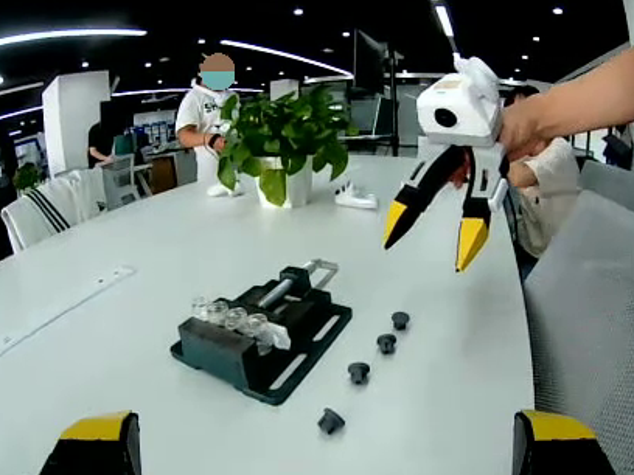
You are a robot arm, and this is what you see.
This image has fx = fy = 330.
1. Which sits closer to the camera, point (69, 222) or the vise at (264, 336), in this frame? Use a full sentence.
Of point (69, 222) and the vise at (264, 336), the camera is closer to the vise at (264, 336).
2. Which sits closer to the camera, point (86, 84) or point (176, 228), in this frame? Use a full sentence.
Of point (86, 84) and point (176, 228), the camera is closer to point (176, 228).
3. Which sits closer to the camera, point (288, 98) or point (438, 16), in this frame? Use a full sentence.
Of point (288, 98) and point (438, 16), the camera is closer to point (288, 98).
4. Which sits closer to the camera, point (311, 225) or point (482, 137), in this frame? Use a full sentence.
Of point (311, 225) and point (482, 137), the camera is closer to point (482, 137).
